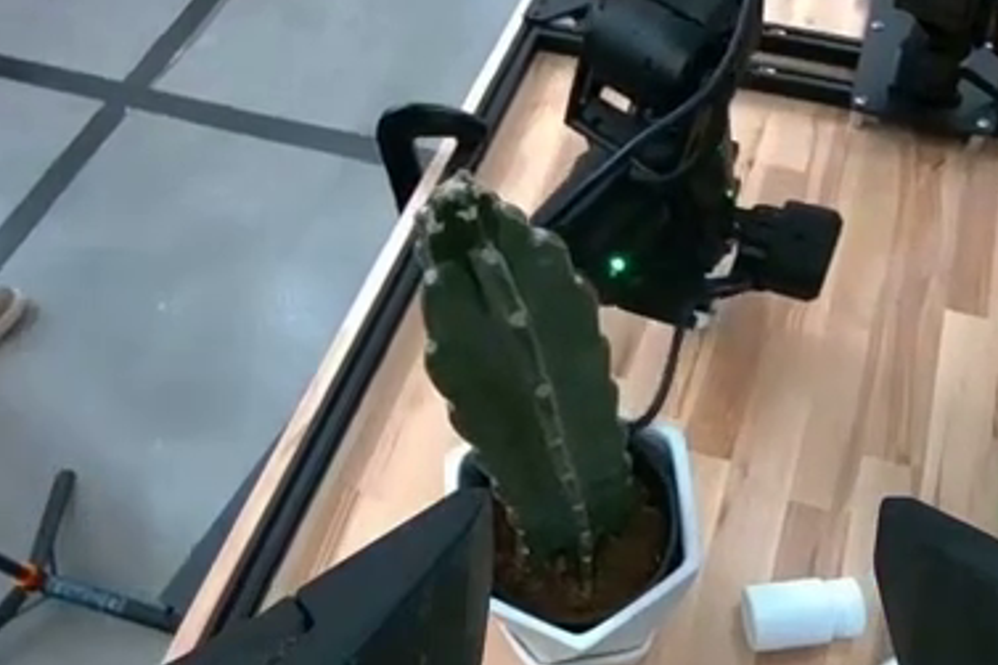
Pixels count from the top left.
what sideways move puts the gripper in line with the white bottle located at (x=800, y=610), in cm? 9.9 cm to the right
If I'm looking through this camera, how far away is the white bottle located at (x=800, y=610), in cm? 52.3 cm
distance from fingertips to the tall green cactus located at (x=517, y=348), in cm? 19.8 cm
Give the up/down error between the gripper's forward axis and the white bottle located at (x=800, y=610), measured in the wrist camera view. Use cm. 24.9 cm down
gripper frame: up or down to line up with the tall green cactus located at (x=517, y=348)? down
